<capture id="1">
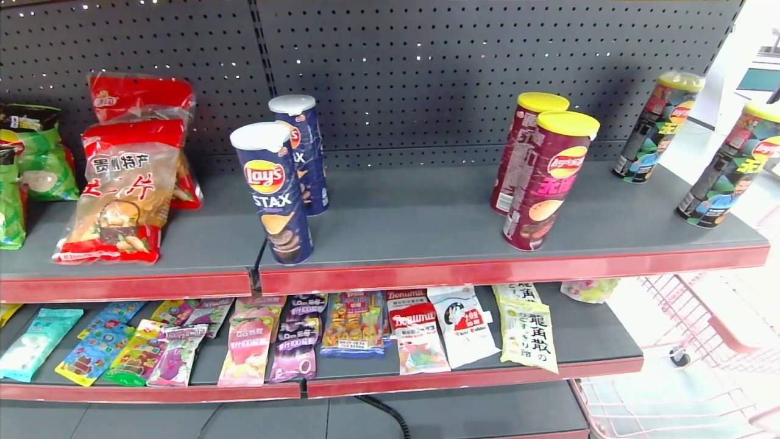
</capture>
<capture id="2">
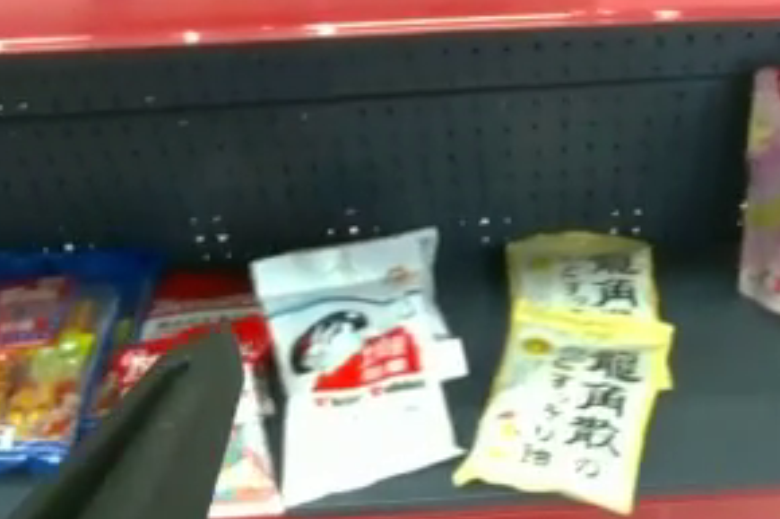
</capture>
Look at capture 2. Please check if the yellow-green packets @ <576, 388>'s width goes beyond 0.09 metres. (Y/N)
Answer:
Y
